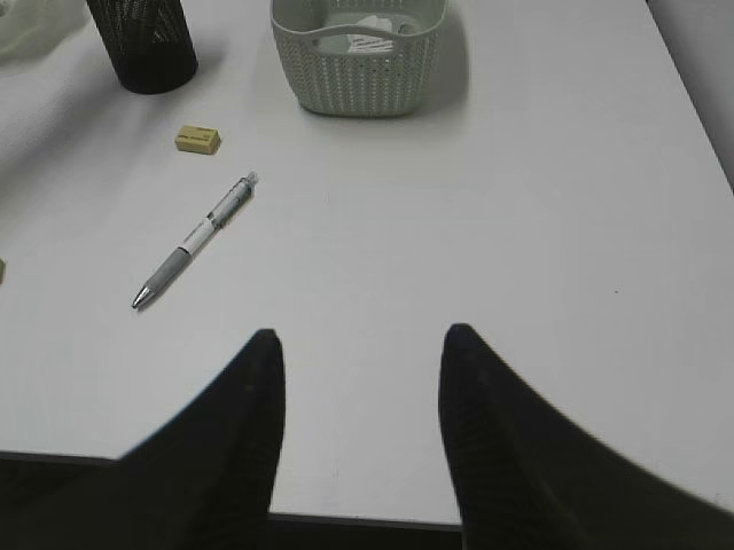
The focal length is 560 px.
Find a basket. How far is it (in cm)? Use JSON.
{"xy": [337, 80], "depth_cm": 48.1}
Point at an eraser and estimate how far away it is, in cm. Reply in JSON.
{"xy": [192, 140], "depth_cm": 48.9}
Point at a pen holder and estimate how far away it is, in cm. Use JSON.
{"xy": [146, 37], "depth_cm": 50.5}
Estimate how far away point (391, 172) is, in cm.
47.6
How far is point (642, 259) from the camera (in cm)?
41.5
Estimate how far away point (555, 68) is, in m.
0.56
